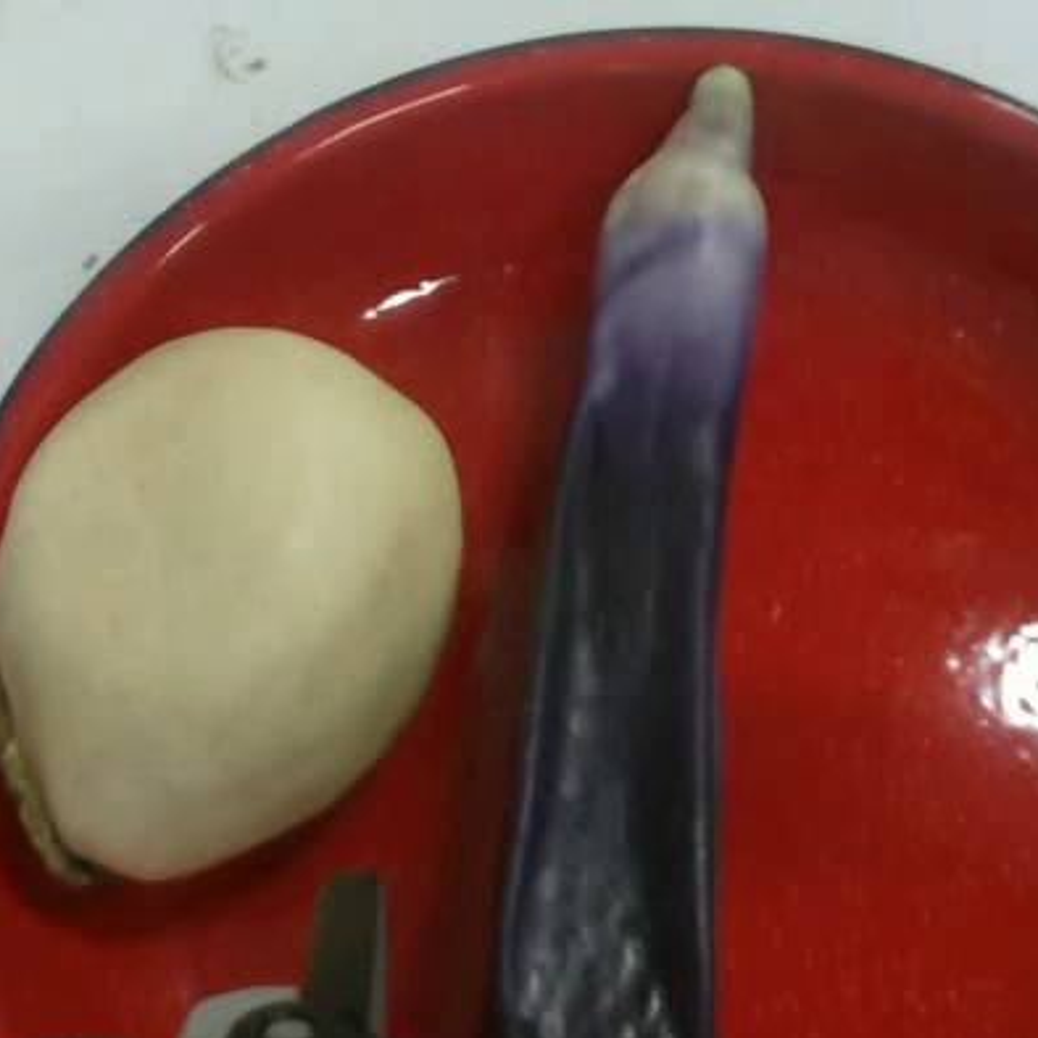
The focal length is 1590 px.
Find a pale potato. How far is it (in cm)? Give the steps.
Location: (227, 604)
Edge pixels: (127, 877), (304, 337)
Span in the image = √((304 − 127)² + (877 − 337)²) = 568 px
Real span ≈ 9.2 cm
Distance = focal length × real span / span in the image = 1590 × 9.2 / 568 = 25.8 cm
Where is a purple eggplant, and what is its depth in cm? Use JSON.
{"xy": [633, 738], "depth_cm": 25.0}
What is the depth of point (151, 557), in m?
0.24
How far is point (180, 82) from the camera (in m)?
0.34
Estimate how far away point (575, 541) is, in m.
0.26
